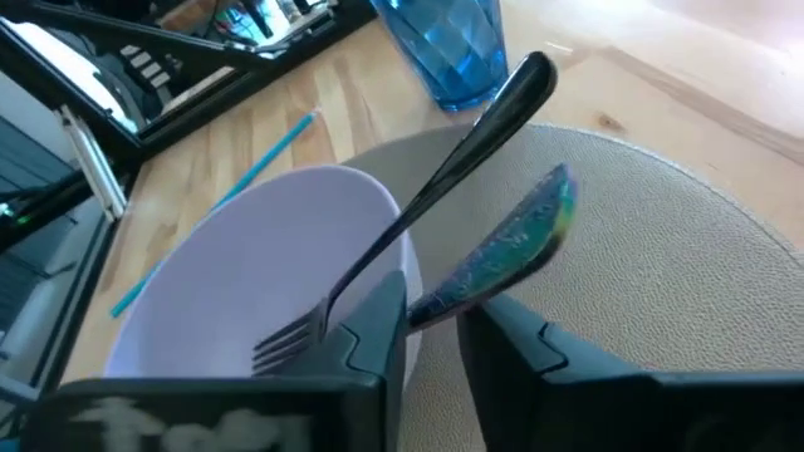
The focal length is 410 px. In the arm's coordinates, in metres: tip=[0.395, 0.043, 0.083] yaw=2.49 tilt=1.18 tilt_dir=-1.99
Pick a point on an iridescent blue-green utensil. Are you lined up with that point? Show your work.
Iridescent blue-green utensil: pixel (510, 251)
Where the gripper would land if lowered vertically: (532, 408)
Offset right in the image: about 0.026 m, after correcting for the viewing angle (in raw pixels, the point is left of the landing spot)
Offset up in the image: about -0.017 m, after correcting for the viewing angle (in raw pixels, the point is above the landing spot)
Image right, in the arm's axes = (cos(yaw), sin(yaw)) = (cos(2.49), sin(2.49)) = (-0.795, 0.606)
Image up, in the arm's axes = (-sin(yaw), cos(yaw)) = (-0.606, -0.795)
Move = offset right * image right + offset up * image up = 0.026 * (-0.795, 0.606) + (-0.017) * (-0.606, -0.795) = (-0.010, 0.029) m
New position = tip + move = (0.395, 0.043) + (-0.010, 0.029) = (0.385, 0.072) m
Distance to move = sqrt((-0.010)^2 + 0.029^2) = 0.031 m
Lined up (within 0.02 m)? 0.031 >= 0.02, so no
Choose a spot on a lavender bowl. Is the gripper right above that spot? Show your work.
Lavender bowl: pixel (239, 276)
Where the gripper would land if lowered vertically: (532, 408)
Offset right in the image: about -0.135 m
Offset up in the image: about 0.075 m
Image right, in the arm's axes = (cos(yaw), sin(yaw)) = (cos(2.49), sin(2.49)) = (-0.795, 0.606)
Image up, in the arm's axes = (-sin(yaw), cos(yaw)) = (-0.606, -0.795)
Move = offset right * image right + offset up * image up = -0.135 * (-0.795, 0.606) + 0.075 * (-0.606, -0.795) = (0.062, -0.141) m
New position = tip + move = (0.395, 0.043) + (0.062, -0.141) = (0.457, -0.098) m
Distance to move = sqrt(0.062^2 + (-0.141)^2) = 0.154 m
Lined up (within 0.02 m)? 0.154 >= 0.02, so no
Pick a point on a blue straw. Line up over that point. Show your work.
Blue straw: pixel (266, 160)
Where the gripper would land if lowered vertically: (532, 408)
Offset right in the image: about -0.198 m
Offset up in the image: about 0.259 m
Image right, in the arm's axes = (cos(yaw), sin(yaw)) = (cos(2.49), sin(2.49)) = (-0.795, 0.606)
Image up, in the arm's axes = (-sin(yaw), cos(yaw)) = (-0.606, -0.795)
Move = offset right * image right + offset up * image up = -0.198 * (-0.795, 0.606) + 0.259 * (-0.606, -0.795) = (0.000, -0.326) m
New position = tip + move = (0.395, 0.043) + (0.000, -0.326) = (0.395, -0.283) m
Distance to move = sqrt(0.000^2 + (-0.326)^2) = 0.326 m
Already lined up (within 0.02 m)? 0.326 >= 0.02, so no
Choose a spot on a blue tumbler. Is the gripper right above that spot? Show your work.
Blue tumbler: pixel (454, 45)
Where the gripper would land if lowered vertically: (532, 408)
Offset right in the image: about 0.011 m, after correcting for the viewing angle (in raw pixels, the point is left of the landing spot)
Offset up in the image: about 0.213 m
Image right, in the arm's axes = (cos(yaw), sin(yaw)) = (cos(2.49), sin(2.49)) = (-0.795, 0.606)
Image up, in the arm's axes = (-sin(yaw), cos(yaw)) = (-0.606, -0.795)
Move = offset right * image right + offset up * image up = 0.011 * (-0.795, 0.606) + 0.213 * (-0.606, -0.795) = (-0.138, -0.163) m
New position = tip + move = (0.395, 0.043) + (-0.138, -0.163) = (0.257, -0.120) m
Distance to move = sqrt((-0.138)^2 + (-0.163)^2) = 0.214 m
Lined up (within 0.02 m)? 0.214 >= 0.02, so no
